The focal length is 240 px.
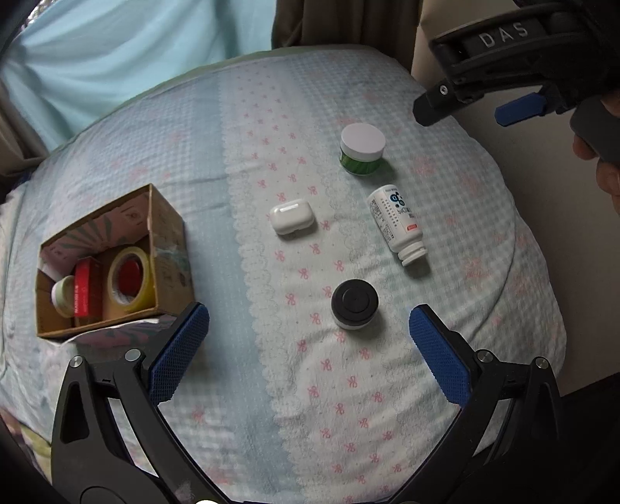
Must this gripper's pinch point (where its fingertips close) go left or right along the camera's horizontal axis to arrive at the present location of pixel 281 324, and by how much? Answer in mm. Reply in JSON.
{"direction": "left", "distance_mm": 36}

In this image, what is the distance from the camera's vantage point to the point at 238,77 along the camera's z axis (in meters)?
0.49

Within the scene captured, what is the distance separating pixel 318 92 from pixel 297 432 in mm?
600

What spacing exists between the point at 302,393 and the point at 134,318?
210 mm

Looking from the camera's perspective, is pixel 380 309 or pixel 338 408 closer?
pixel 338 408

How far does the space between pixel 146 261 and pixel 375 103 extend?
1.676 feet

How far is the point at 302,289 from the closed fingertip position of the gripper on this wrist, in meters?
0.17

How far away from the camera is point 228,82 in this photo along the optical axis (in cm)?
48.5

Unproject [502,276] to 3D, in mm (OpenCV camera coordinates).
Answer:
(301, 61, 281)

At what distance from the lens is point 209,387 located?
0.793 feet

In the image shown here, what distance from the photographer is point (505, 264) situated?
28.9cm

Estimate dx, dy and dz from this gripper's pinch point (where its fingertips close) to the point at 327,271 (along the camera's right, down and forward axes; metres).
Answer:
(0.023, 0.009, 0.179)

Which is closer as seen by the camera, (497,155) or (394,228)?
(394,228)

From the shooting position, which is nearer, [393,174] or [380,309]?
[380,309]

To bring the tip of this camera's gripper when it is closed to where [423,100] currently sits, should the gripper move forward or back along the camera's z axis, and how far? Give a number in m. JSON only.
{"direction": "back", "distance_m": 0.019}

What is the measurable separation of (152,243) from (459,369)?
0.918ft

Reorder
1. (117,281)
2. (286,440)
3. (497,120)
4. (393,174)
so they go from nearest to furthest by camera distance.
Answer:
(497,120) < (286,440) < (117,281) < (393,174)

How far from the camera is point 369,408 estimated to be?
0.23 meters

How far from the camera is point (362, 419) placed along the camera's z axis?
222 mm

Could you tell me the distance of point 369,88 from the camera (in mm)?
464

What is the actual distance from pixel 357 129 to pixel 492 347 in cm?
38.7

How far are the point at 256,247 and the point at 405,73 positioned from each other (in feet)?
2.05

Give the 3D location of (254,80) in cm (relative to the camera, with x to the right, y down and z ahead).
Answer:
(-13.8, -38.6, 48.3)

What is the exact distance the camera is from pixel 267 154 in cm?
38.3

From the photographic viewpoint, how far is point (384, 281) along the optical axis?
0.30m

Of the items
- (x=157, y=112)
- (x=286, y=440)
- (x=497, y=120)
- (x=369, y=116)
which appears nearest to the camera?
(x=497, y=120)

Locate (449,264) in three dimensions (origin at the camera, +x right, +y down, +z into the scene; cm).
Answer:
(19.9, 3.8, 30.0)
